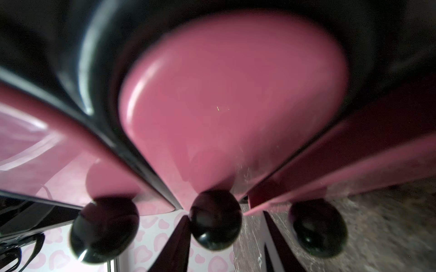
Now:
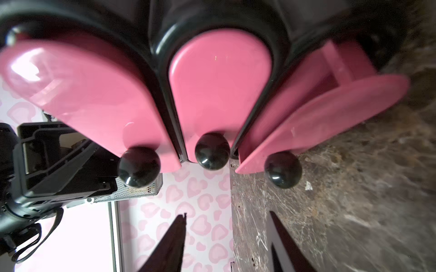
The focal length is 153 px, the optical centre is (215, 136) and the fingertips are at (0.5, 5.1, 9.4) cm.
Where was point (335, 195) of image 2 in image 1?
[353, 239]
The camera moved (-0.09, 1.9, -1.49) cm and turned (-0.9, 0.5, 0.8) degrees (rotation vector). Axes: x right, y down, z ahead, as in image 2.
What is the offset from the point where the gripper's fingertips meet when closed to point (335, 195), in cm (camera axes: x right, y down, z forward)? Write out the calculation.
Same point in image 1: (353, 239)
Lens distortion: small
With the camera's turn undone = (353, 239) rotated by (0.9, -0.5, -0.8) degrees = (351, 233)
Disparity in y = 233 - 195 = 38 px
Pixels from centre = 233 - 136 = 97 px
Depth = (focal length × move down - pixels from centre × move ahead) / disparity = (153 × 1.9 - 97 × (-1.49)) / 38 = (290.7 - (-144.53)) / 38 = 435.23 / 38 = 11.5 cm
Right of the camera ≈ 9.0 cm
Down from the camera ≈ 4.1 cm
From the fingertips = (right, down, depth) - fingertips = (9.0, 4.1, 11.5) - (0.5, 5.1, 9.4) = (8.5, -1.0, 2.1) cm
Between the fingers? no
